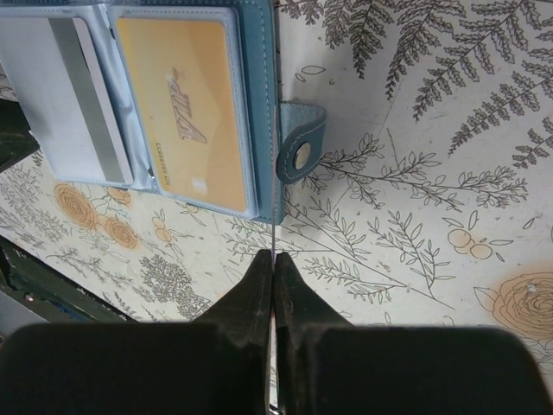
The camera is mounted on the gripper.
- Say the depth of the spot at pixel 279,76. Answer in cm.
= 15.0
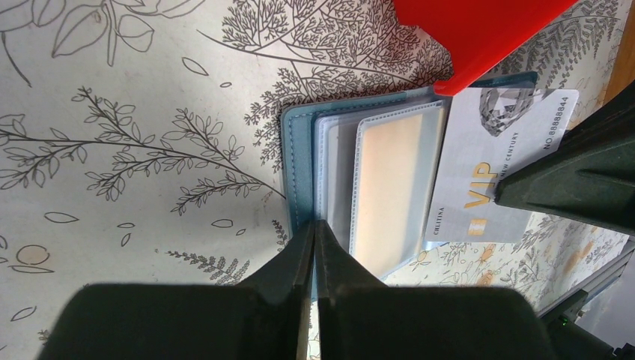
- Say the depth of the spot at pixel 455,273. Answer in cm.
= 25.2
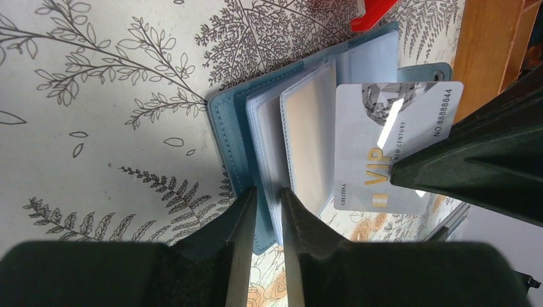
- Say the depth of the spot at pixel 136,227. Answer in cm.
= 11.5
